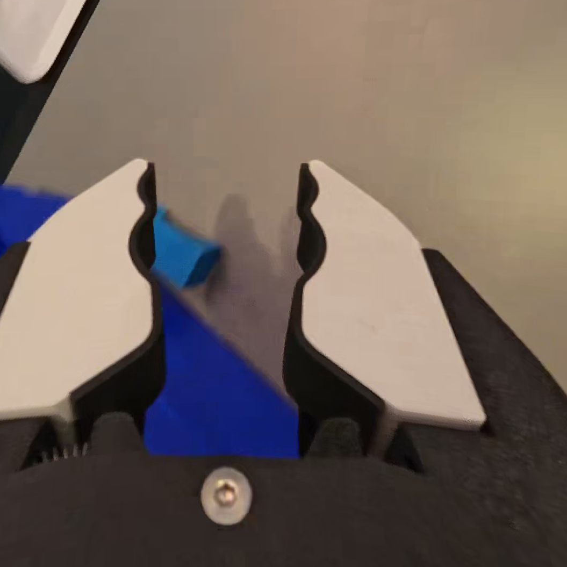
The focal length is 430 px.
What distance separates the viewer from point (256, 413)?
10.31 inches

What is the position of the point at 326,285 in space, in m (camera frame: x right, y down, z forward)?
(0.008, -0.001, 0.087)

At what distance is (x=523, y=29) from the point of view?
22.0 cm

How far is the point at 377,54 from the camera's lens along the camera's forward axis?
0.797ft

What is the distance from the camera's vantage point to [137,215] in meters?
0.096

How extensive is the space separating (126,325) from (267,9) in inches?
10.33

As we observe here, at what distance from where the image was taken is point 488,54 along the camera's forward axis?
0.745 feet

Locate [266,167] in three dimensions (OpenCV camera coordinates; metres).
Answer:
(-0.012, -0.078, 0.277)

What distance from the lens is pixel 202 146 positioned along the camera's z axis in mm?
289

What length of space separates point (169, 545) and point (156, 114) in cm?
30.0

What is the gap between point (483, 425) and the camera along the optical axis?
0.071 metres

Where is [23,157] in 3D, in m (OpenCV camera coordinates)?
(-0.231, -0.111, 0.345)

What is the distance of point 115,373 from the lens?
0.224ft

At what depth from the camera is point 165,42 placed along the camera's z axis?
0.931ft
